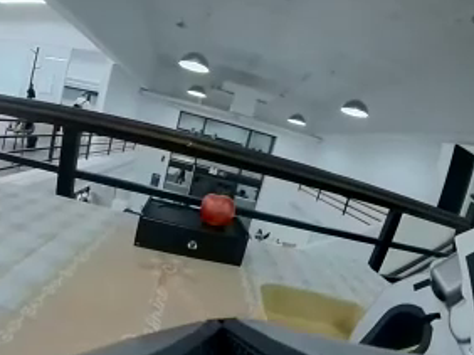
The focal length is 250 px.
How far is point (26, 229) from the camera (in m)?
0.443
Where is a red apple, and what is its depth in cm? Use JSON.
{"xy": [219, 209], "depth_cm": 57.1}
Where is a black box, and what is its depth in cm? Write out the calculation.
Position in the image: (167, 226)
Edges: (138, 221), (246, 243)
Size in pixels = √((246 - 138)² + (243 - 221)²) = 110 px
Actual size ≈ 24.1 cm
Distance from the camera = focal length · actual size / size in pixels = 250 · 24.1 / 110 = 54.8 cm
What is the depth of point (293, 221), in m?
1.028
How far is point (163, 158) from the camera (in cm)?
737.9
